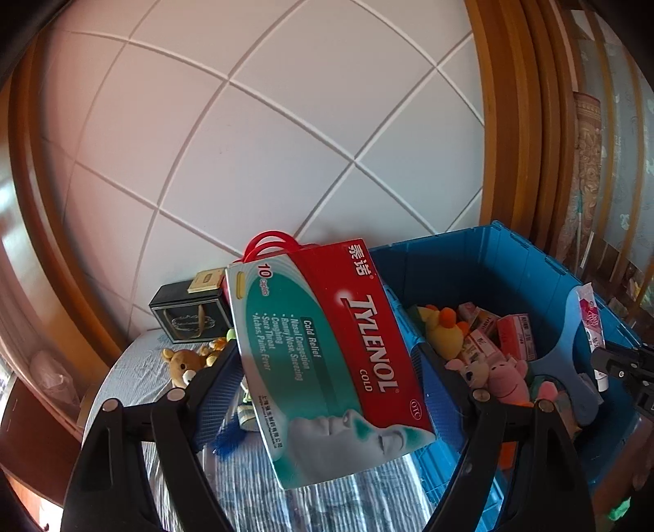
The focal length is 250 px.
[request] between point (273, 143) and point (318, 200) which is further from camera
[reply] point (318, 200)
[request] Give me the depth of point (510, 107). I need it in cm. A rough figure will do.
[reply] 48 cm
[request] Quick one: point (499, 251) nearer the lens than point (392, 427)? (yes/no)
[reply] no
